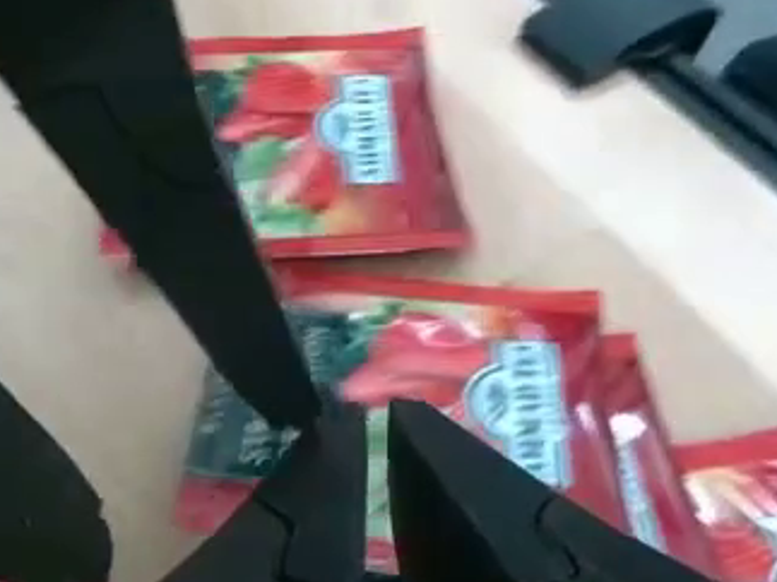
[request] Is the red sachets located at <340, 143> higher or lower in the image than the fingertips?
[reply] higher
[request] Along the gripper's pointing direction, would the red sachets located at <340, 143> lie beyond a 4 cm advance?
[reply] yes
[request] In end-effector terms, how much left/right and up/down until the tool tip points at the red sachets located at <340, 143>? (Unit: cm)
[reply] left by 0.1 cm / up by 2.5 cm
